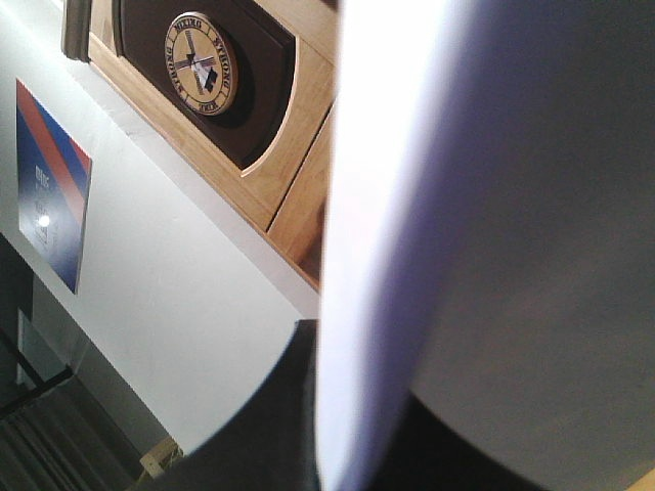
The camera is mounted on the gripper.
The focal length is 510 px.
Looking at this photo, what's the depth of the spot at (x=35, y=207) (inches)? A rough figure will do. 59
Looking at this photo, what's the depth of the spot at (x=89, y=72) (inches)? A rough figure will do. 44
Looking at this photo, what's the depth of the spot at (x=492, y=318) (inches)? A rough figure will do. 11
Looking at this photo, what's the depth of the spot at (x=501, y=220) (inches)? A rough figure will do. 10
Looking at this photo, what's the depth of the spot at (x=370, y=181) (inches)? A rough figure will do. 3
